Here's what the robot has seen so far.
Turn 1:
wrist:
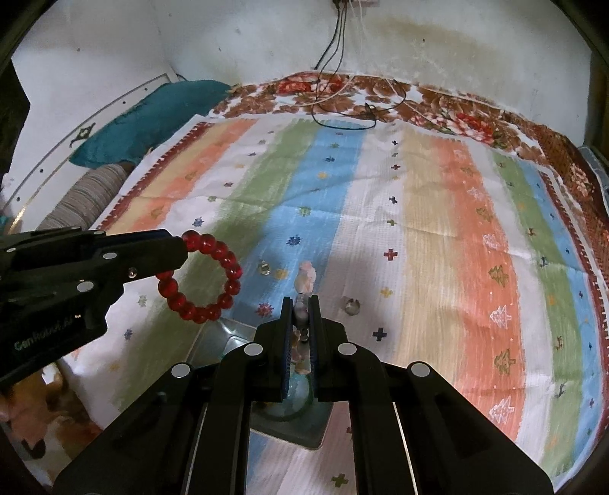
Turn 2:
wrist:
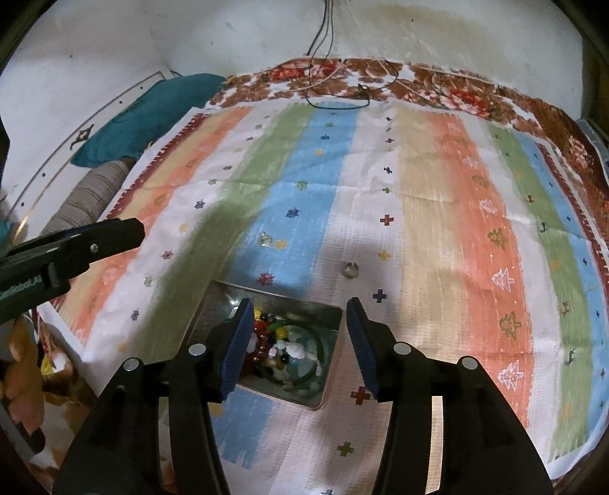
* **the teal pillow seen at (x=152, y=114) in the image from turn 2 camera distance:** 0.62 m
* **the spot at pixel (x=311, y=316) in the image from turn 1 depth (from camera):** 0.10 m
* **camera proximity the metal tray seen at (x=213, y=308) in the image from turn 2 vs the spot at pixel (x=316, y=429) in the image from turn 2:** the spot at pixel (x=316, y=429) in the image from turn 2
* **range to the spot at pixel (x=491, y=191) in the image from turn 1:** 0.38 m
